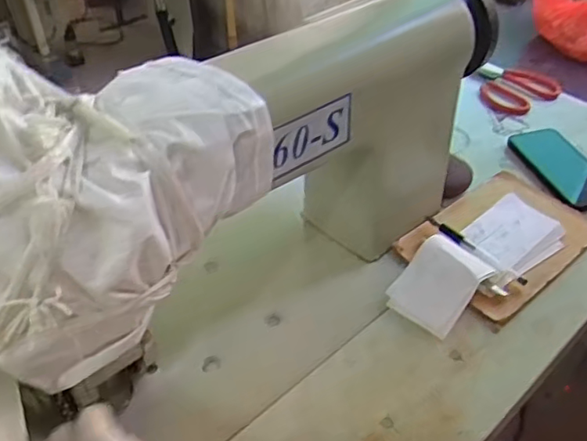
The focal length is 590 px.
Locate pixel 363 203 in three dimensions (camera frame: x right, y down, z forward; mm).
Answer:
(70, -17, 585)

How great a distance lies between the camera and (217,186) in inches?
16.37

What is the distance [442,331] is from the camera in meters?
0.547

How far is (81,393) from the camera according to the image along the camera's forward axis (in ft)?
1.498

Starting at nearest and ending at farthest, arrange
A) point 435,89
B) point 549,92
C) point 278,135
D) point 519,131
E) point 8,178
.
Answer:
point 8,178, point 278,135, point 435,89, point 519,131, point 549,92

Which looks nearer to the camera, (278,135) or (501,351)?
(278,135)

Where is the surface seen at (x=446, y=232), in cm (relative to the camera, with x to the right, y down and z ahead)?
(16.9, 1.3, 64.0)

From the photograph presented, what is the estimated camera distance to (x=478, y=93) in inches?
34.76

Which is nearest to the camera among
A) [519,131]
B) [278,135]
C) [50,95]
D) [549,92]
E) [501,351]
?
[50,95]

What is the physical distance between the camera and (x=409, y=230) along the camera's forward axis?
0.654m

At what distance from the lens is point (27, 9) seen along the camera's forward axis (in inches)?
93.11

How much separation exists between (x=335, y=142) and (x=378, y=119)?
0.561ft

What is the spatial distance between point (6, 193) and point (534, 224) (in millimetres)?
535

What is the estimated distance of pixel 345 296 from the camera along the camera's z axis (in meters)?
0.581

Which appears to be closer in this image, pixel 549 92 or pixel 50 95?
pixel 50 95

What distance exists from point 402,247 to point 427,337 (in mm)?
124

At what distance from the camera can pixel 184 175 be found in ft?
1.292

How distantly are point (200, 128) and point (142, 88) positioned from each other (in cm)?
5.3

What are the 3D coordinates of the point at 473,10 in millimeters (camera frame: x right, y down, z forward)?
(168, -195, 556)

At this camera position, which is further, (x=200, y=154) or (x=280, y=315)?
(x=280, y=315)

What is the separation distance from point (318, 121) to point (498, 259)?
27.4 cm

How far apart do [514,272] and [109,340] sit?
0.398m

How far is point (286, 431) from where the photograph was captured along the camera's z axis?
49.4cm
